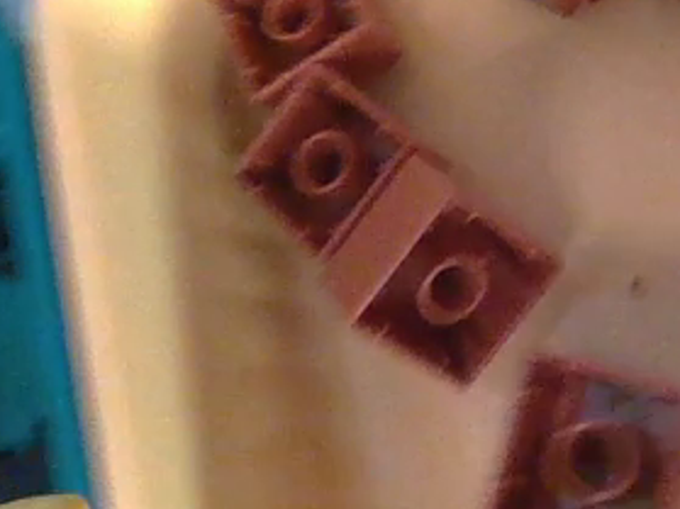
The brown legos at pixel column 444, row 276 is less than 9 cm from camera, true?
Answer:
Nope
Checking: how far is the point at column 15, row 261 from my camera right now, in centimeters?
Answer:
24.5 cm
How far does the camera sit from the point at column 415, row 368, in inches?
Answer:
7.9 in
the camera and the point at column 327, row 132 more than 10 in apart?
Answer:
Nope
